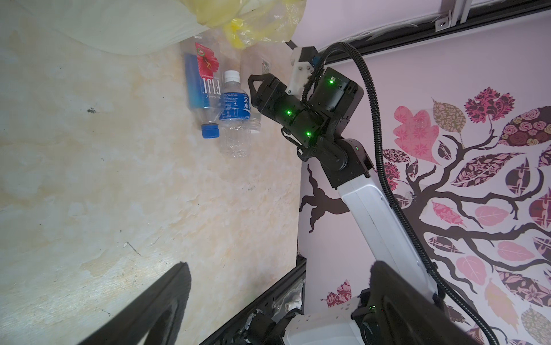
range delta the surface at 232,301 minus the surface at 378,227	184mm.
more remote of the surface at 164,191 and the surface at 256,106	The surface at 256,106.
camera-to-surface at 166,94 distance	321mm.
depth at the surface at 311,167	766mm.
